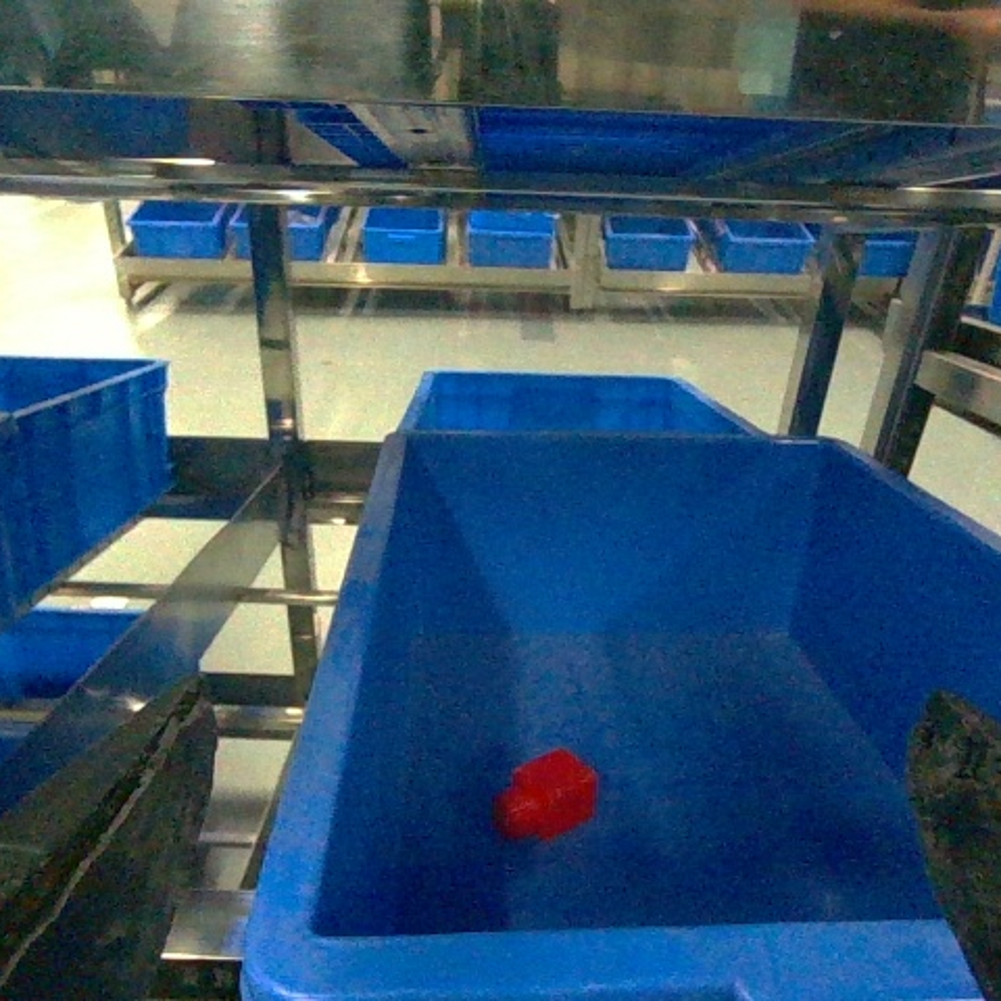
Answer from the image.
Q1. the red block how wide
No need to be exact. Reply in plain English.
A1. My estimate is 43 mm.

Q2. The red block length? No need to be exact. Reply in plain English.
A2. Approximately 63 mm.

